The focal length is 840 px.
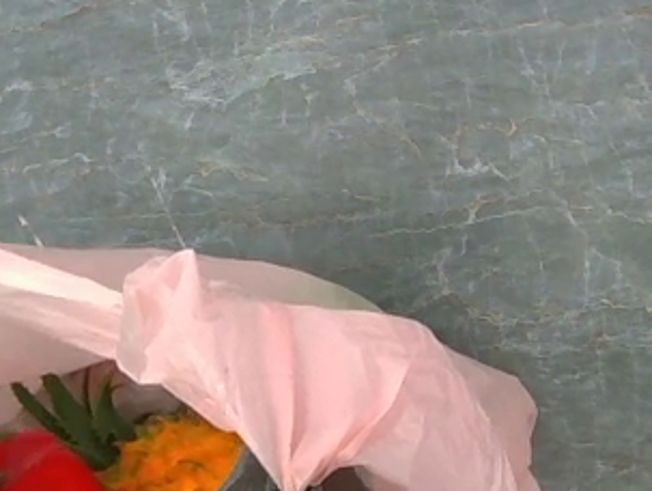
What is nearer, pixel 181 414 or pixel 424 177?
pixel 181 414

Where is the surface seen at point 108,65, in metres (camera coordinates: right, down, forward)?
(-0.145, -0.119, 0.571)

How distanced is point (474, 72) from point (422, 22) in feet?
0.157

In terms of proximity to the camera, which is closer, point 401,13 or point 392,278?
point 392,278

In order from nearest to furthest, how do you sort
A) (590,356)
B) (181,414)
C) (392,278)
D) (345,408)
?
(345,408), (181,414), (590,356), (392,278)

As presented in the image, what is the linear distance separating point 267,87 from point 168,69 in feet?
0.232

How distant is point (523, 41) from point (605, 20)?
0.048 metres

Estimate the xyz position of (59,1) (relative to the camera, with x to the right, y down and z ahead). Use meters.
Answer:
(-0.186, -0.170, 0.598)

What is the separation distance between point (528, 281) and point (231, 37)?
24.9cm

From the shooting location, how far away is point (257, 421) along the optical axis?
11.1cm

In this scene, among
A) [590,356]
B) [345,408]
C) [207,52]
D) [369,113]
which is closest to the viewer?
[345,408]

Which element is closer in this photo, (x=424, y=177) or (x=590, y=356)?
(x=590, y=356)

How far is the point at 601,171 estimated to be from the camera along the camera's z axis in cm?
47.5

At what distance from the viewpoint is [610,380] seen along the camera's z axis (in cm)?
43.7

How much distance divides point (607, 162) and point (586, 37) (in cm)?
8.0

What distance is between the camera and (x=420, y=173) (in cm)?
49.8

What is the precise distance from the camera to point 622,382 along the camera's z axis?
43.6cm

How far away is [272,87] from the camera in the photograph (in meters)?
0.538

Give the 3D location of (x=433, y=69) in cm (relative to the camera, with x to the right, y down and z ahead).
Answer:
(6.5, -10.4, 51.7)

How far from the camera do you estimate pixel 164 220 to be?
1.720 feet

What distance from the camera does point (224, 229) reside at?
0.513m

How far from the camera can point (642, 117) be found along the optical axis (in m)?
0.480

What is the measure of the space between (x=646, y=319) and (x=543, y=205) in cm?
8.4
